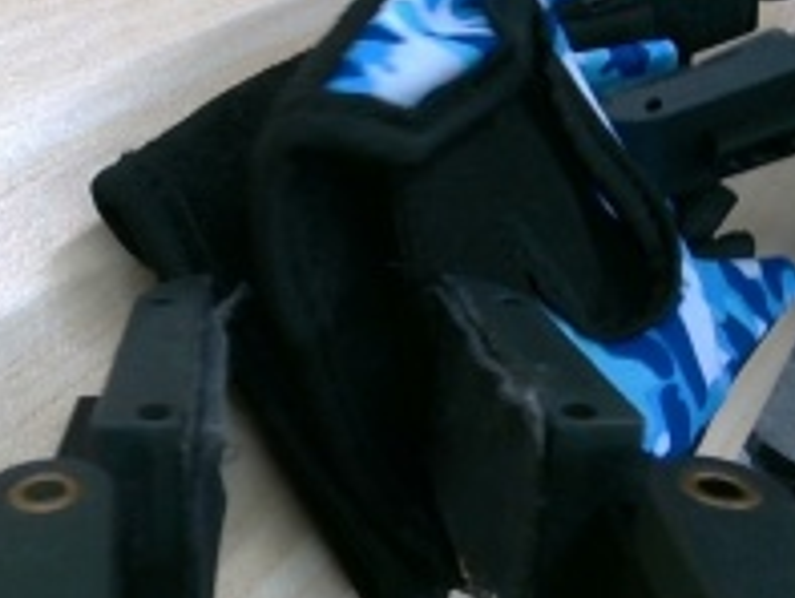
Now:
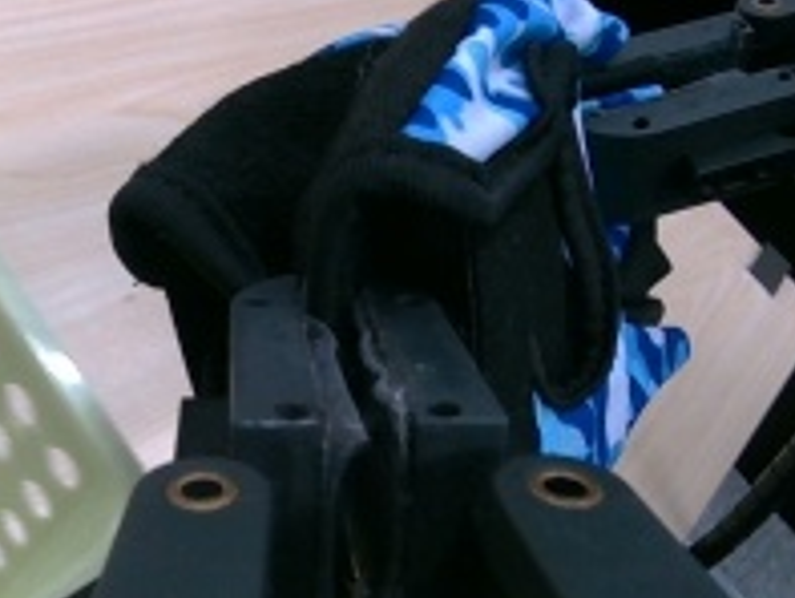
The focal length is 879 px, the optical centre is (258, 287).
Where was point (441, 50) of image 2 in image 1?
moved
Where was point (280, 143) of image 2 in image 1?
moved
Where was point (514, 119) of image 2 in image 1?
moved
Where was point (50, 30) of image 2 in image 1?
out of view
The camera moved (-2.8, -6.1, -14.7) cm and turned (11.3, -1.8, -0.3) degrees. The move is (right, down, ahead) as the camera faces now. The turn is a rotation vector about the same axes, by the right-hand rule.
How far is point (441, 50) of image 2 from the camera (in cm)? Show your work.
Match in image 1: it moved, so can't triangulate
Depth by eye ≈ 11.6 cm
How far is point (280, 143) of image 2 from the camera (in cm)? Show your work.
Match in image 1: it moved, so can't triangulate
Depth by eye ≈ 11.3 cm
